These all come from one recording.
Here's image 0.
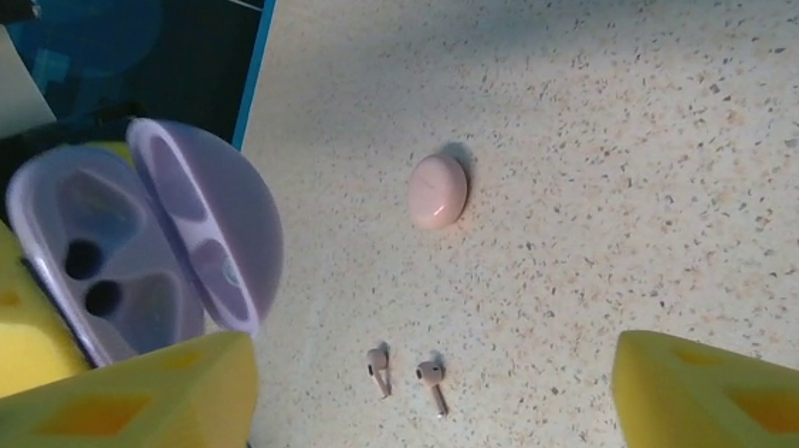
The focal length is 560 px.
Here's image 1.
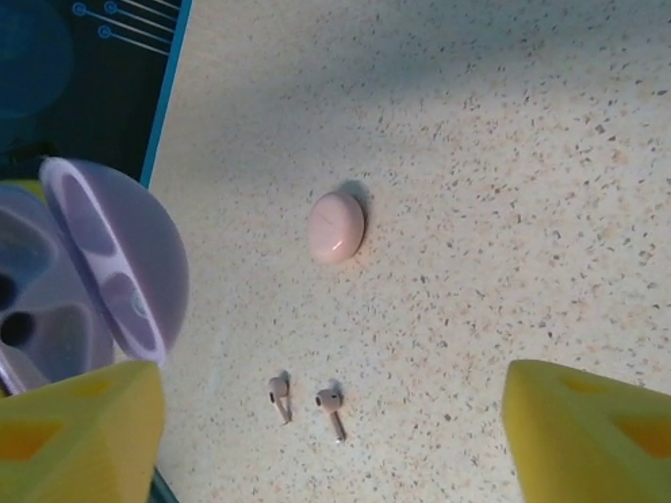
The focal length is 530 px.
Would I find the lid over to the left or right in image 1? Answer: left
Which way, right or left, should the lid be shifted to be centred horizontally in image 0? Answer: right
